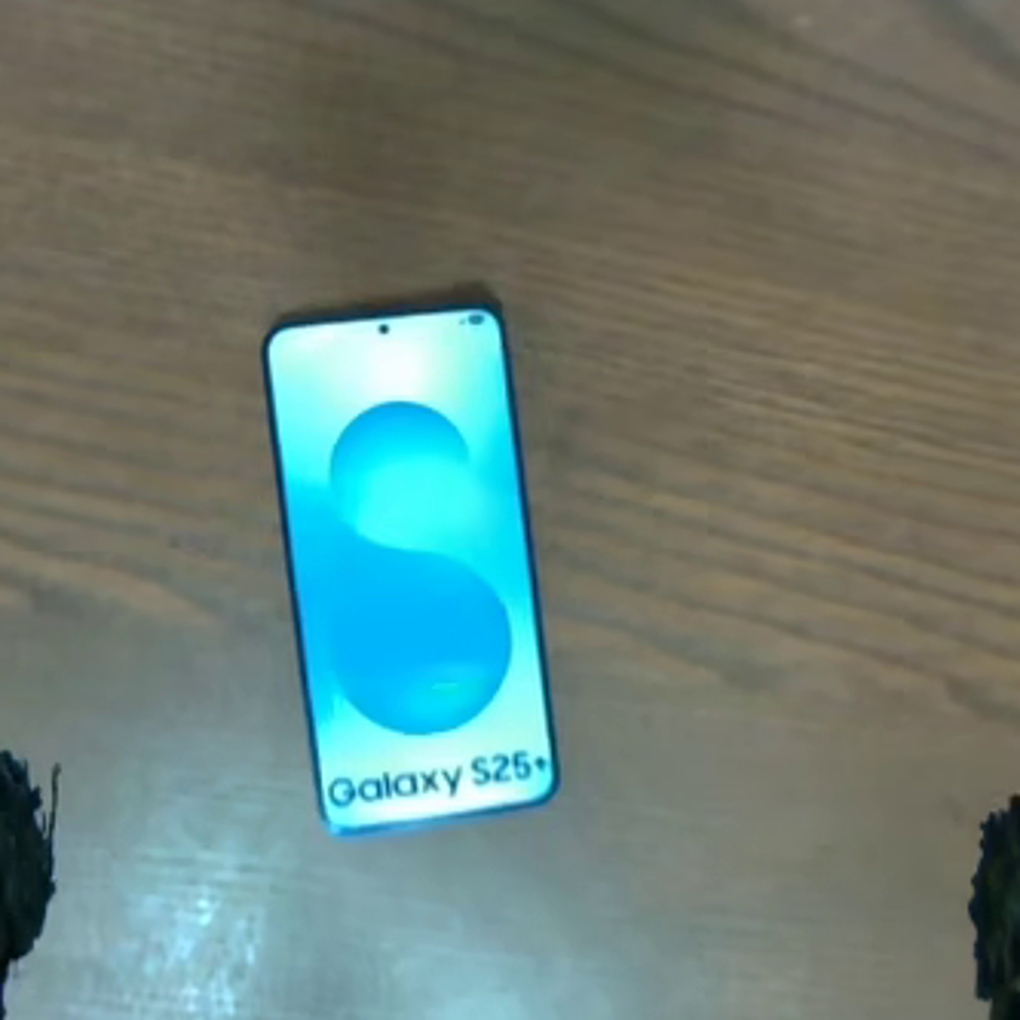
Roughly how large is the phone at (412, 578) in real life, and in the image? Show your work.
True span ≈ 15.9 cm
Opposite edges: (380, 309), (442, 820)
Span in pixels = sqrt((442 - 380)^2 + (820 - 309)^2) = 515 px
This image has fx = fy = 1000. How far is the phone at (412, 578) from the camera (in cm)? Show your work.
Distance from the camera = focal length * true span / span in pixels = 1000 * 15.9 / 515 = 30.9 cm
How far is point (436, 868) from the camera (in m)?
0.317
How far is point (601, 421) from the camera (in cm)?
32.5
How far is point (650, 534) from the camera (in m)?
0.327
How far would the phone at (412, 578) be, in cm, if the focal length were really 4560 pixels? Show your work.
Distance from the camera = focal length * true span / span in pixels = 4560 * 15.9 / 515 = 140.8 cm
